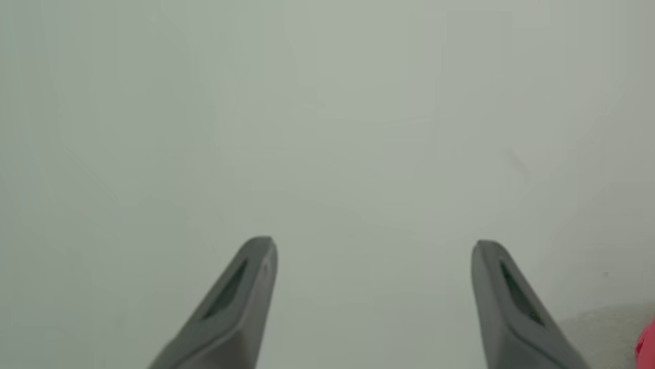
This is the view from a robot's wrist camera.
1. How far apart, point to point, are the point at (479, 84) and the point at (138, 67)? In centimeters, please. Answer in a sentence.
The distance separating the point at (479, 84) and the point at (138, 67) is roughly 45.7 centimetres.
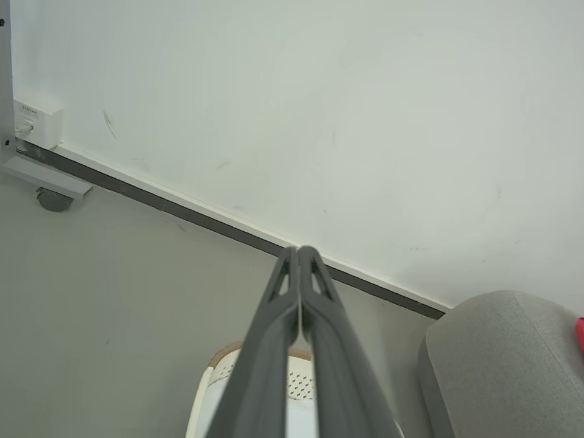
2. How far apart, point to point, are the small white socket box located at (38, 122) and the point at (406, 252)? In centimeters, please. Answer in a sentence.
The distance separating the small white socket box located at (38, 122) and the point at (406, 252) is roughly 93.3 centimetres.
